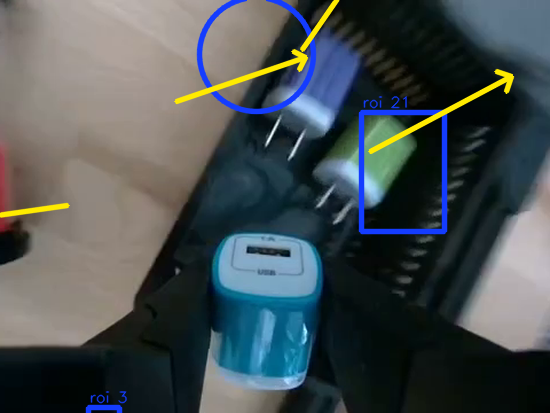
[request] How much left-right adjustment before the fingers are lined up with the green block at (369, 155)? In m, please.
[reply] Right by 0.056 m
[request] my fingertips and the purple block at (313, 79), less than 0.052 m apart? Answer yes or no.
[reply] No
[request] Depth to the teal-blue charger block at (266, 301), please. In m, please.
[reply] 0.083 m
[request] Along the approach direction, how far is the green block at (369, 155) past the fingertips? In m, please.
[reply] 0.077 m
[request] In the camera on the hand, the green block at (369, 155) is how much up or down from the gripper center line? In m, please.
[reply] Up by 0.018 m
